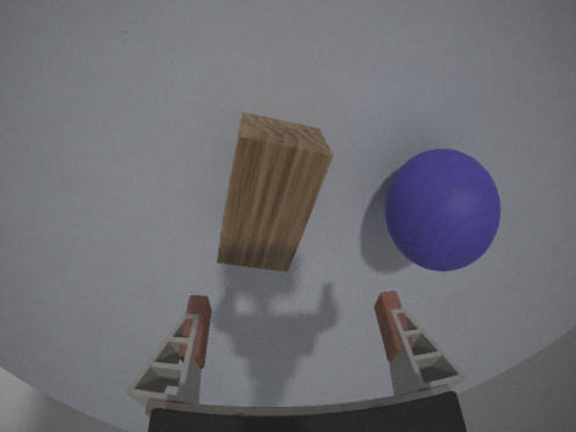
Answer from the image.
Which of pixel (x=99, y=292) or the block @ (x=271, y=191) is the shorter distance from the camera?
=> block @ (x=271, y=191)
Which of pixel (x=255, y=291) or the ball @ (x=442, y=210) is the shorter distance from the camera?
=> ball @ (x=442, y=210)
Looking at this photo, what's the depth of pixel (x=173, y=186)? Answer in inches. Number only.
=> 6.3
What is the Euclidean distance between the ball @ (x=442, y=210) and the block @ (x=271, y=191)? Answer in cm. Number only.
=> 7.7
